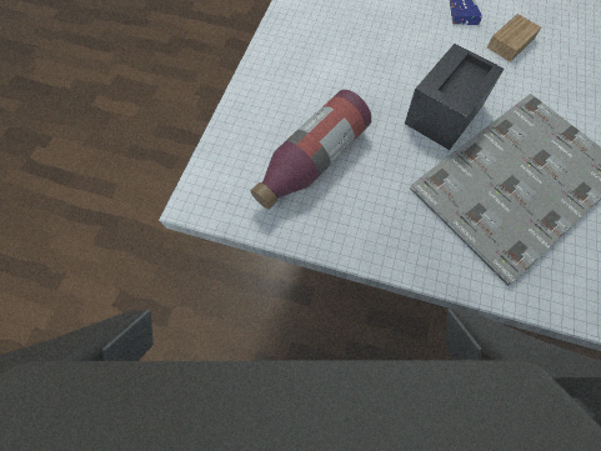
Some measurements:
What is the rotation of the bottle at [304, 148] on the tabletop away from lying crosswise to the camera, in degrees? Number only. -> 48
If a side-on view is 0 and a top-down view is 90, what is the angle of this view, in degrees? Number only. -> 68
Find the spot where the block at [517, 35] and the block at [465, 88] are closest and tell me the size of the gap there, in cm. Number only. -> 9.5
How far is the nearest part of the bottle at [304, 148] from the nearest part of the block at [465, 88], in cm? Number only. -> 5.1
